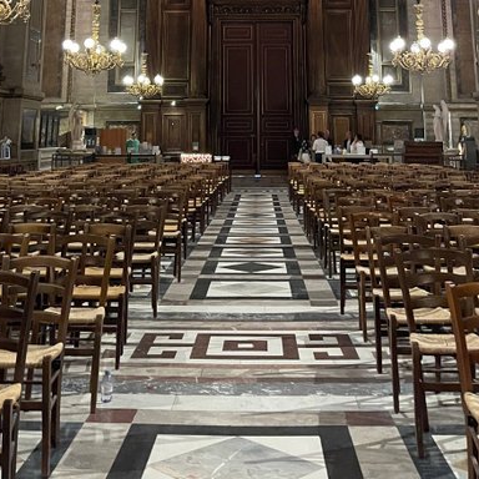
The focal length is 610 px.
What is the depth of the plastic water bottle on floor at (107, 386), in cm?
444.1
